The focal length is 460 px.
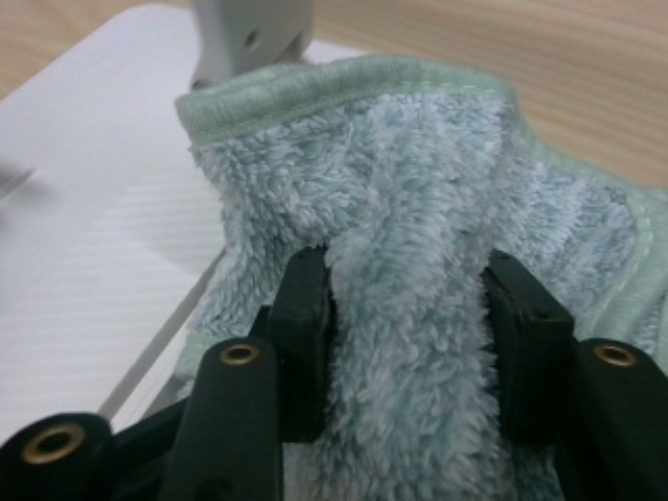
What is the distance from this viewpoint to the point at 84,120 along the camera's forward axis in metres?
0.156

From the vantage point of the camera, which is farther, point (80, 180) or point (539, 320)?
point (80, 180)

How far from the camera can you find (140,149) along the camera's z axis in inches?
5.81

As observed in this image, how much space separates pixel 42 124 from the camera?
0.157 meters

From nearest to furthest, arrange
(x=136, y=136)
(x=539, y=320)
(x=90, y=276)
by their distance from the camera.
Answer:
1. (x=539, y=320)
2. (x=90, y=276)
3. (x=136, y=136)

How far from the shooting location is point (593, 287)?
103mm

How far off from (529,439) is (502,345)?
0.016 metres

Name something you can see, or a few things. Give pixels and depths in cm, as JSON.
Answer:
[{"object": "pale green cloth", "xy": [439, 209], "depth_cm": 9.0}]

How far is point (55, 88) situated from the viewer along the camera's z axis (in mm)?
168

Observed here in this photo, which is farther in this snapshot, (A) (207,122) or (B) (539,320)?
(A) (207,122)

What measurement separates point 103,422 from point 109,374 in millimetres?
54

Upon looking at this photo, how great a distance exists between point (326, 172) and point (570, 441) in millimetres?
69

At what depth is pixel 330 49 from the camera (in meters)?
0.189

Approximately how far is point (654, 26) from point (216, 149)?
7.93 inches

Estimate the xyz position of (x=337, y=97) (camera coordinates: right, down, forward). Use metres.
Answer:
(0.001, -0.036, 0.106)

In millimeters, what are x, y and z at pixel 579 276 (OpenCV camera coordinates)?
(59, 6, 105)

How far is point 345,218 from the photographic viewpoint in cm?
9.7

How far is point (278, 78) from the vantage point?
9.9cm
